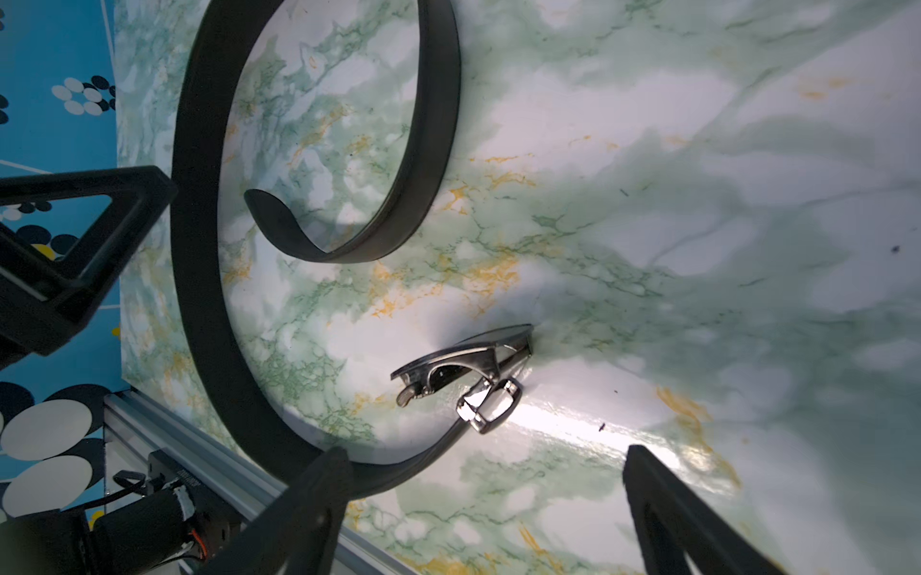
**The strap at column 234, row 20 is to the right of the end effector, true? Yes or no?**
No

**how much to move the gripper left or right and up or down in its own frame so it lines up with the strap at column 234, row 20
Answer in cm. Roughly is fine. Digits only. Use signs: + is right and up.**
-20, 15

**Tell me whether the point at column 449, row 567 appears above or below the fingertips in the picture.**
Below

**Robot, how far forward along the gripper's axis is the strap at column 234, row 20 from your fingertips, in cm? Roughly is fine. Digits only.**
25

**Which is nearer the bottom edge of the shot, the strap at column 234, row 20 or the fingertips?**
The fingertips

